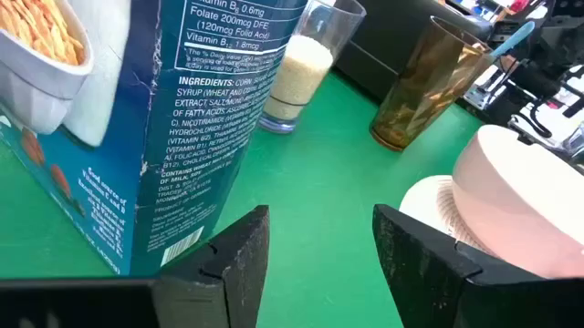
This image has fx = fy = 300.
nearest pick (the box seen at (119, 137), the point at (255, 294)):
the point at (255, 294)
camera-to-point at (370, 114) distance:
18.4 inches
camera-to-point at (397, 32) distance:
18.2 inches
